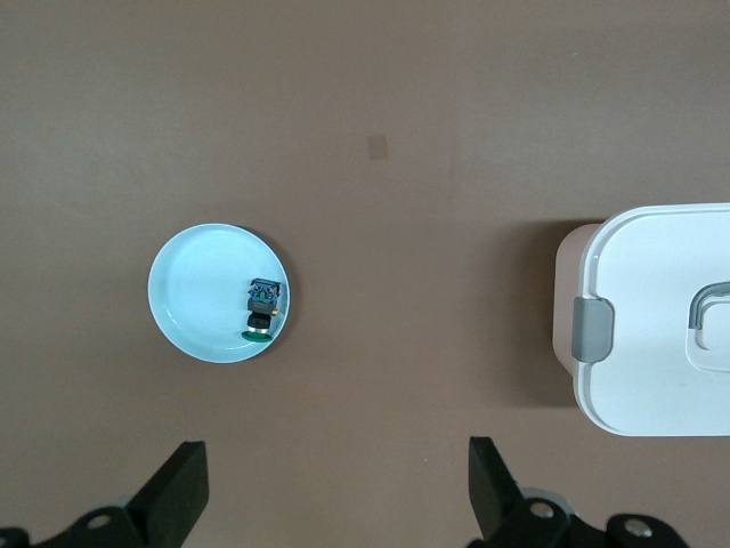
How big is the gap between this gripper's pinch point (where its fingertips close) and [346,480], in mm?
514

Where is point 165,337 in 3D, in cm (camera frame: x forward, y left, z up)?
(59.7, 27.5, -7.9)

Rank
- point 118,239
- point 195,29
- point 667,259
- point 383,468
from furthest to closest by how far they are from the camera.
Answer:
point 383,468, point 118,239, point 195,29, point 667,259

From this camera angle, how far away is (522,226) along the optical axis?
22.19 inches

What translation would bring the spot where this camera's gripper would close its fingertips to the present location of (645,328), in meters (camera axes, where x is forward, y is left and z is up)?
(0.264, -0.280, 0.014)

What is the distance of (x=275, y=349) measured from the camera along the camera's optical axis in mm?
597

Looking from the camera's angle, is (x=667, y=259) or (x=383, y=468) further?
(x=383, y=468)

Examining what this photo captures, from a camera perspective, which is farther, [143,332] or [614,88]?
[143,332]

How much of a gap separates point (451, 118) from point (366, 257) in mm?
202

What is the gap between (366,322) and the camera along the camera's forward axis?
58.8 centimetres

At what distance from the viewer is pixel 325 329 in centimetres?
59.1

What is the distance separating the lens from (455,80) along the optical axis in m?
0.54

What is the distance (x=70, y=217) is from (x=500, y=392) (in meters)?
0.62

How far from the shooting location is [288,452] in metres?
0.62

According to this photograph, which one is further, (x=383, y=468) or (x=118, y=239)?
(x=383, y=468)

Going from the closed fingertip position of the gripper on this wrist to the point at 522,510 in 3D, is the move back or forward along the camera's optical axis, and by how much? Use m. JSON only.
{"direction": "back", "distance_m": 0.060}

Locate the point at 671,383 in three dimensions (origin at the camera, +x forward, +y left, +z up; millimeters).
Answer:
(438, -303, -104)

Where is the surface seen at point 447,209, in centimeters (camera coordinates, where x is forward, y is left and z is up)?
(56.2, -10.0, 8.8)

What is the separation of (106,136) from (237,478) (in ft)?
1.62

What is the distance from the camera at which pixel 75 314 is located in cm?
59.4

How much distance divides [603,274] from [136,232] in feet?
1.81

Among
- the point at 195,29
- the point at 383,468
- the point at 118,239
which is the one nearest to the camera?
the point at 195,29

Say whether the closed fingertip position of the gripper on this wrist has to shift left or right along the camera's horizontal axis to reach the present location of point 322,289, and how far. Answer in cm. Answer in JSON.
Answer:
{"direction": "left", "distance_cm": 5.1}

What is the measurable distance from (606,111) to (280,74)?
0.40 m

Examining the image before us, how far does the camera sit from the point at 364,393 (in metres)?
0.60

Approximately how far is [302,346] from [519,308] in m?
0.29

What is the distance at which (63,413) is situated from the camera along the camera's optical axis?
61.8 cm
